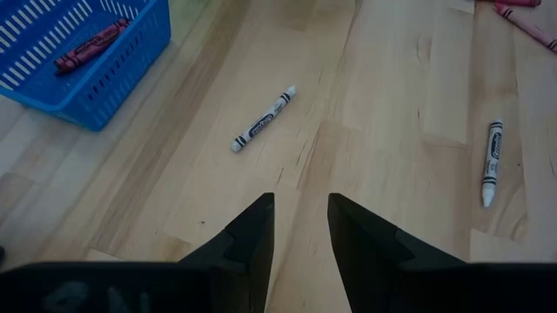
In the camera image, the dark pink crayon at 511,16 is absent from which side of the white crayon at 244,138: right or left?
Left
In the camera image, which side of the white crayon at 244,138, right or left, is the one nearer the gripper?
Right
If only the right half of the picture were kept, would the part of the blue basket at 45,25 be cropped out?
Yes
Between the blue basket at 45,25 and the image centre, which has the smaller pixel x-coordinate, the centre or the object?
The object
